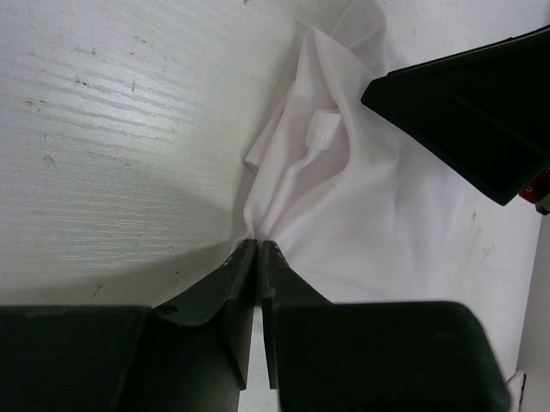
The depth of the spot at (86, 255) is 110 millimeters.
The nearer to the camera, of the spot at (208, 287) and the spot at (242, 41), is the spot at (208, 287).
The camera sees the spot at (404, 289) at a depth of 257 millimeters.
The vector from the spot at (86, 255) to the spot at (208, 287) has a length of 49 millimeters.
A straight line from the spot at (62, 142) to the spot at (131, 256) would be 44 millimeters long.
